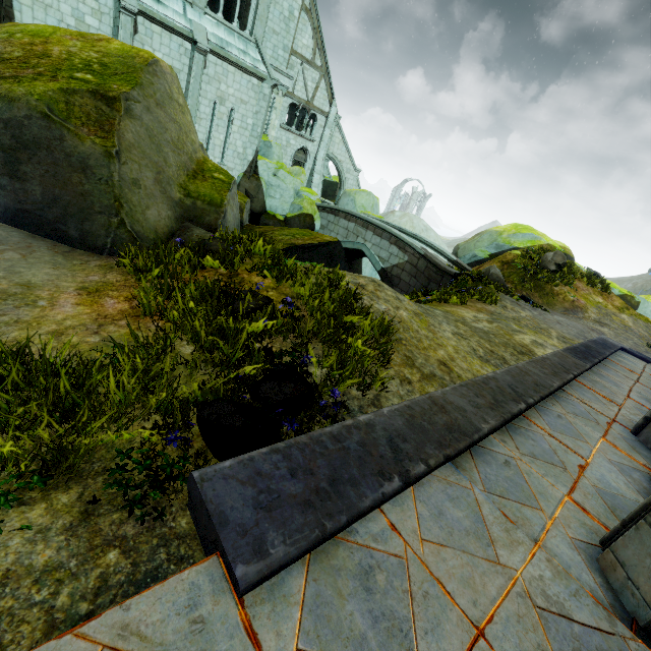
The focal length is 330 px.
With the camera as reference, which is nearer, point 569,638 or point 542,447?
point 569,638

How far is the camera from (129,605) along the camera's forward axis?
144 cm

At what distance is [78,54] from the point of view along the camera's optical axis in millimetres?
6383

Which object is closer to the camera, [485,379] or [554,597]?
[554,597]

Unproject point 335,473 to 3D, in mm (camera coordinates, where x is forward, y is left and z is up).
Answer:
(2373, -70, -1079)

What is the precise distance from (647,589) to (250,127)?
23051 mm

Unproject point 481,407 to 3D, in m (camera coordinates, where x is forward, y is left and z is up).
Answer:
(4.04, -1.94, -1.02)

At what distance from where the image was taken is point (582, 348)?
30.1ft

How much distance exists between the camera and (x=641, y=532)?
2.46 meters

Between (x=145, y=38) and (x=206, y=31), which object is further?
(x=206, y=31)

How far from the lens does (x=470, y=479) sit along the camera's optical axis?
2996 millimetres

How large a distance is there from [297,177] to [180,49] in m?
8.90

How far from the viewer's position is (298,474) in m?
2.26

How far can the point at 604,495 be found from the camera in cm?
348

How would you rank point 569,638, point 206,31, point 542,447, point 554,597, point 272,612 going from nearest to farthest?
point 272,612
point 569,638
point 554,597
point 542,447
point 206,31

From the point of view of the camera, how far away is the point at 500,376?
203 inches

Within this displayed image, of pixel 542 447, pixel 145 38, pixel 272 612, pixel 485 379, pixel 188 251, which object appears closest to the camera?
pixel 272 612

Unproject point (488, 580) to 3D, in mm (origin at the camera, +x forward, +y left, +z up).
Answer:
(2154, -1081, -1686)

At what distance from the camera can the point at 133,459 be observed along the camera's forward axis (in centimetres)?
215

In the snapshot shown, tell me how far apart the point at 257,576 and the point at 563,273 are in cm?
2117

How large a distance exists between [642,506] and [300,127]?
3376 centimetres

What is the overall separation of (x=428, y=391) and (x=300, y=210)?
19.2m

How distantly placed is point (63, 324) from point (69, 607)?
2807 millimetres
